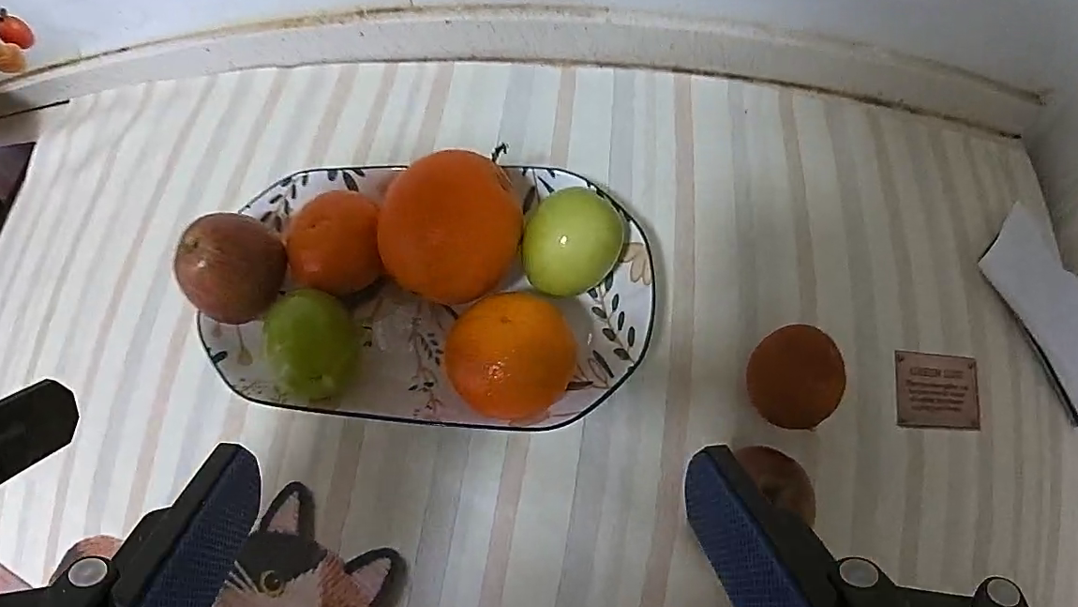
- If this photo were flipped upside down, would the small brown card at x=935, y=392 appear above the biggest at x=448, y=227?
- yes
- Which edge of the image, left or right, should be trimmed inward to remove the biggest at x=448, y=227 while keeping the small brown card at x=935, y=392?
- left
